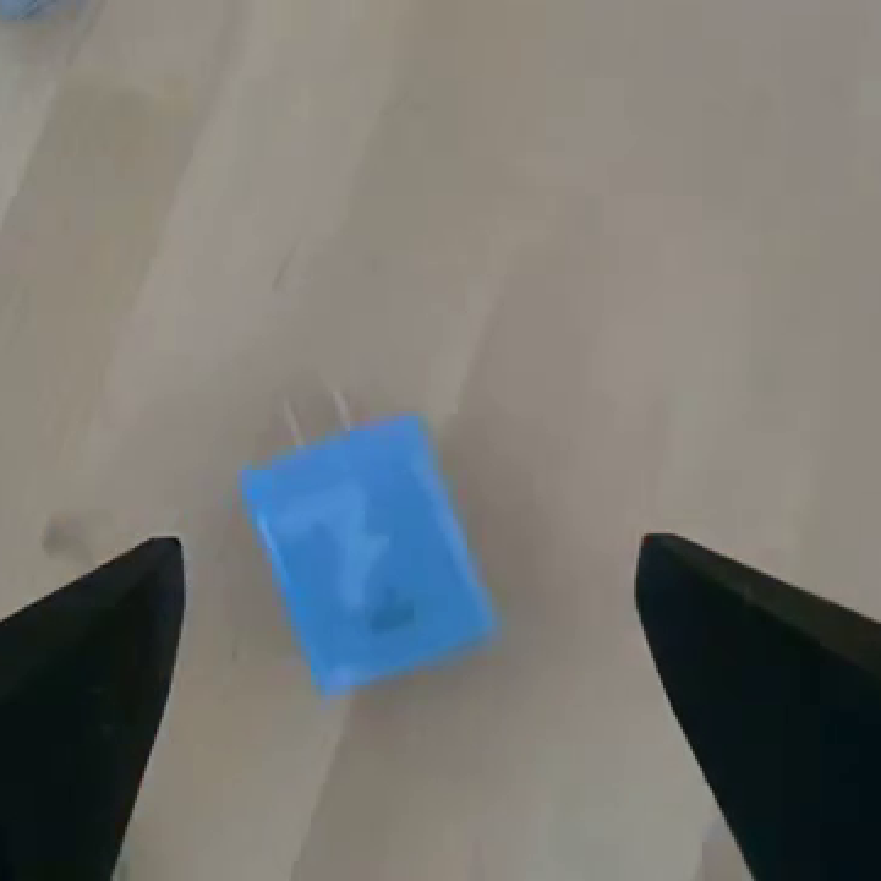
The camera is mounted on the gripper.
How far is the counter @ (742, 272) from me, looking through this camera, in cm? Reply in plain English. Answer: Looking through the camera, the counter @ (742, 272) is about 20.8 cm away.
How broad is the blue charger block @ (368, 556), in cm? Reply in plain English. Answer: Width-wise, the blue charger block @ (368, 556) comes in at 4.5 cm.
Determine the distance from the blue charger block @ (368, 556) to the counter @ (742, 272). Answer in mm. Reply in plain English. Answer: Going straight from the blue charger block @ (368, 556) to the counter @ (742, 272) covers 124 mm.
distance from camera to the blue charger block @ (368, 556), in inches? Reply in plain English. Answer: The z-distance from the camera to the blue charger block @ (368, 556) is 7.3 in.
